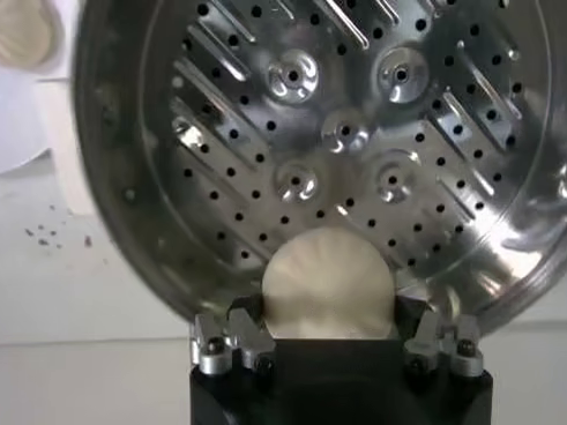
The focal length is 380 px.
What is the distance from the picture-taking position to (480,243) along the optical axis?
11.38 inches

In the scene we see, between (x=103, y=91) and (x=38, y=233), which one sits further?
(x=38, y=233)

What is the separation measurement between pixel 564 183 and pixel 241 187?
22.0 centimetres

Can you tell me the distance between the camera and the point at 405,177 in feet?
0.919

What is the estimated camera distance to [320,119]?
0.268 meters

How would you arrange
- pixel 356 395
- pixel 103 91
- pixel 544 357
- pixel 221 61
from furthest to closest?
pixel 544 357, pixel 221 61, pixel 103 91, pixel 356 395

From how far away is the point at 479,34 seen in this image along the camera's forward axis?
0.238m

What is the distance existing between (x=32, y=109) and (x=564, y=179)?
1.584 ft

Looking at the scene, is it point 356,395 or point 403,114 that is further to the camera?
point 403,114

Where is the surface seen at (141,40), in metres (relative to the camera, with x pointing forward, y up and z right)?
(0.246, 0.107, -0.088)

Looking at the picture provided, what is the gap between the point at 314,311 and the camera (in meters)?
0.219

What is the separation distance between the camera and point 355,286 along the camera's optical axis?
22.0cm

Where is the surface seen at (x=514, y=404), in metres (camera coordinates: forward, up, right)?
(0.400, -0.212, 0.255)

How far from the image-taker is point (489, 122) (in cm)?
25.9

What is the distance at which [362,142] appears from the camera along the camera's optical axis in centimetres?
27.3

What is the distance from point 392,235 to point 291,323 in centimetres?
12.2

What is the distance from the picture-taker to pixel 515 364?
1.477 feet

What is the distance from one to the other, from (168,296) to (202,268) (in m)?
0.048

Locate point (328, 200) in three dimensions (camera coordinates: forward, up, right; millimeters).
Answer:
(292, 9, 35)

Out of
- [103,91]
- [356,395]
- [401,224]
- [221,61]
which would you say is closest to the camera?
[356,395]

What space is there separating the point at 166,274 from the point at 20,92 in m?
0.301

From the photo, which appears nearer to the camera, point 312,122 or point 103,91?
point 103,91

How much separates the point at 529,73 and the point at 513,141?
0.046 meters
